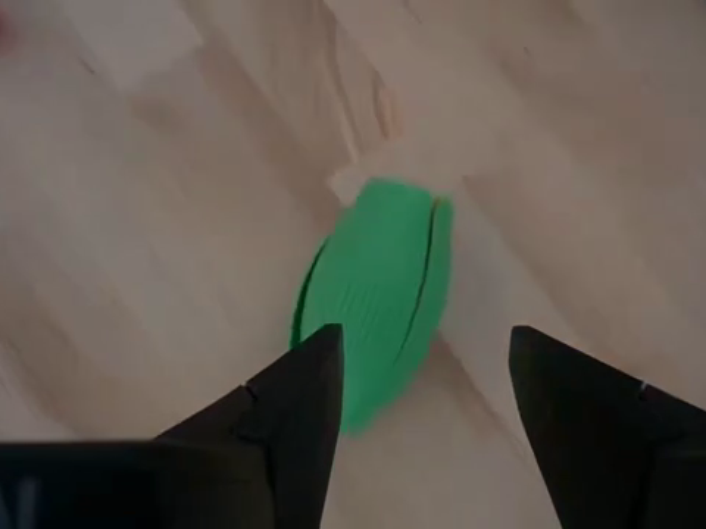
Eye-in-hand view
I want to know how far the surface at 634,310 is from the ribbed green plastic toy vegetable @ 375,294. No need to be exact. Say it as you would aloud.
twelve centimetres
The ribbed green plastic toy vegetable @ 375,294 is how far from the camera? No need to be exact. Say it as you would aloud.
sixteen centimetres
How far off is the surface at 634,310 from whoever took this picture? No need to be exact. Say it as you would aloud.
twenty centimetres
